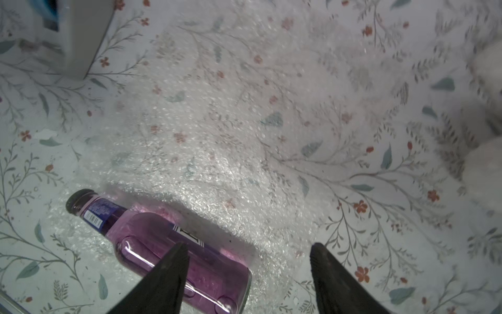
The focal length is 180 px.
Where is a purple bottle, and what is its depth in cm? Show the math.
Position in the image: (142, 234)
Endpoints: (69, 197), (245, 302)
Size in the image = √((245 − 69)² + (302 − 197)²) = 205 px
Physical size ≈ 21.4 cm
Distance = focal length × physical size ÷ size in the image = 180 × 21.4 ÷ 205 = 18.8 cm
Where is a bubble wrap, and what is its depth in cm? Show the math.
Position in the image: (185, 139)
Endpoints: (113, 102), (332, 206)
Size in the image = √((332 − 113)² + (206 − 102)²) = 242 px
Physical size ≈ 31.6 cm
Distance = focal length × physical size ÷ size in the image = 180 × 31.6 ÷ 242 = 23.5 cm
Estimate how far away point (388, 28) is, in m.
0.236
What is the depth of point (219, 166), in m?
0.228
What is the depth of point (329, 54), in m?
0.235
